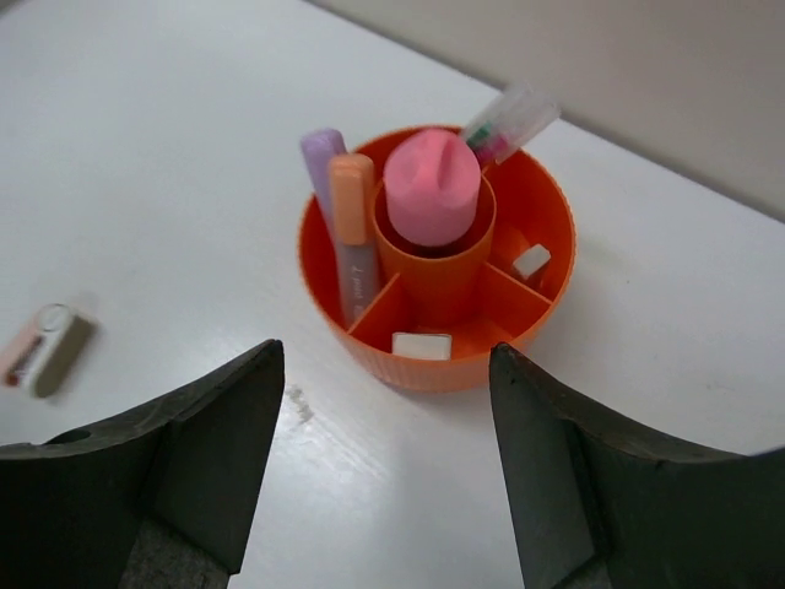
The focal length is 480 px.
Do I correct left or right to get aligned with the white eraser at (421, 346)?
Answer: The answer is right.
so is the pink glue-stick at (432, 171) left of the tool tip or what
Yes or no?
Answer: no
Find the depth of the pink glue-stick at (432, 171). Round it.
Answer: The pink glue-stick at (432, 171) sits about 8 inches away.
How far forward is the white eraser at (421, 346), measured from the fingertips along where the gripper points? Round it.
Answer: The white eraser at (421, 346): 2 inches.
